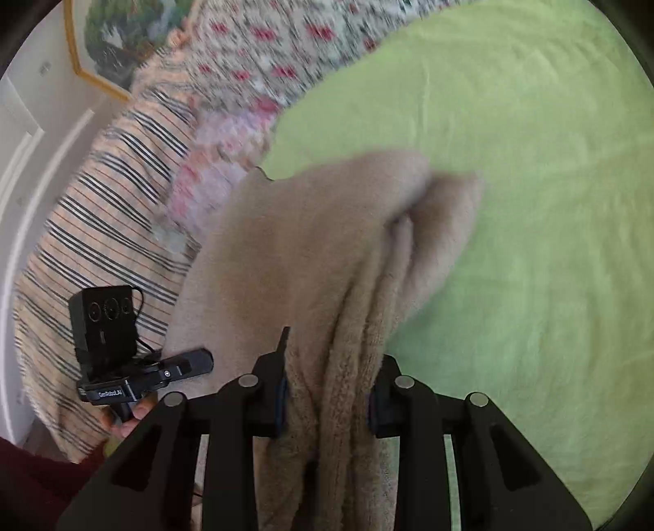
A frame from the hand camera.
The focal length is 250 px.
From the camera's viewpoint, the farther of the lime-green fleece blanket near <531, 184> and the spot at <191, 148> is the spot at <191, 148>.
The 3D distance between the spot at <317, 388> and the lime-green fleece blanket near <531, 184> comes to 6 in.
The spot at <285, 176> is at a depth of 15 in.
